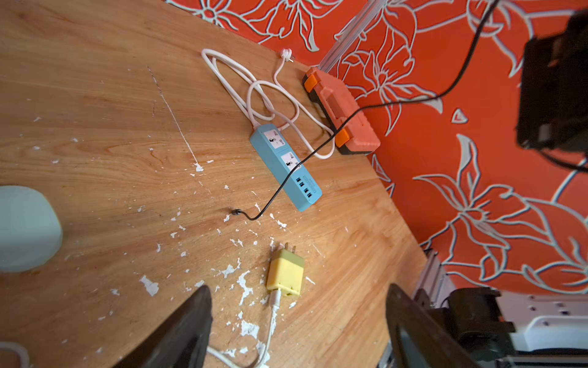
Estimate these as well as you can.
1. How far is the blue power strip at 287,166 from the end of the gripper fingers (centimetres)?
26.8
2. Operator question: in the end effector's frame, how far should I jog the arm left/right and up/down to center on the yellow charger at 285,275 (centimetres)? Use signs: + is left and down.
1.5, 13.0
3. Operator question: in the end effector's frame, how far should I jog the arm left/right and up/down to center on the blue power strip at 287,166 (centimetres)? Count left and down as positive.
1.7, 5.5
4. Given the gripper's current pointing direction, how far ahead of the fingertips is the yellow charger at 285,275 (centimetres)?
11.7
